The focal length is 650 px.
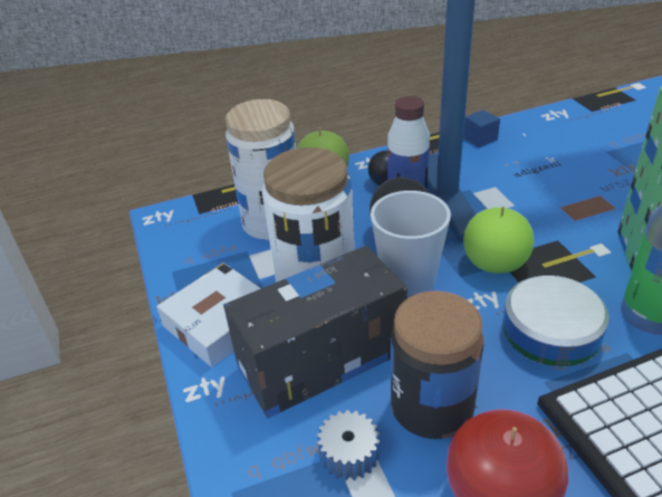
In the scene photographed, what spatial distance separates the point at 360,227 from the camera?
28.39 inches

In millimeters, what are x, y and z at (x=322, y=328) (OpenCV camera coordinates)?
(-7, 63, 502)

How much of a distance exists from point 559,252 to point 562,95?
2292 mm

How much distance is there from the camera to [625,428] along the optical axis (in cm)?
48.9

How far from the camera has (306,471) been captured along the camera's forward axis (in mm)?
494

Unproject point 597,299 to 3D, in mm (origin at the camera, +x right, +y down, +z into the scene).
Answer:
(232, 45, 567)

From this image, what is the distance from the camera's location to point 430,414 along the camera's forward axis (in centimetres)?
48.4

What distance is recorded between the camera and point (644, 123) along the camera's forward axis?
853mm

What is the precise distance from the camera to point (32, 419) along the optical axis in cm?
161.7

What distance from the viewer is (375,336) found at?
54.3 cm

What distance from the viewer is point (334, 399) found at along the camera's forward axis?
54.4cm

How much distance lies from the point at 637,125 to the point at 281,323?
23.55 inches

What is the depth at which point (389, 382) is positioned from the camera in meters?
0.555

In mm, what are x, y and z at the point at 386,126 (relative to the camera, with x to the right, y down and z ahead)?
(226, -494, 2634)

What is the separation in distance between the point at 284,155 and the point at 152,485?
113.4 cm
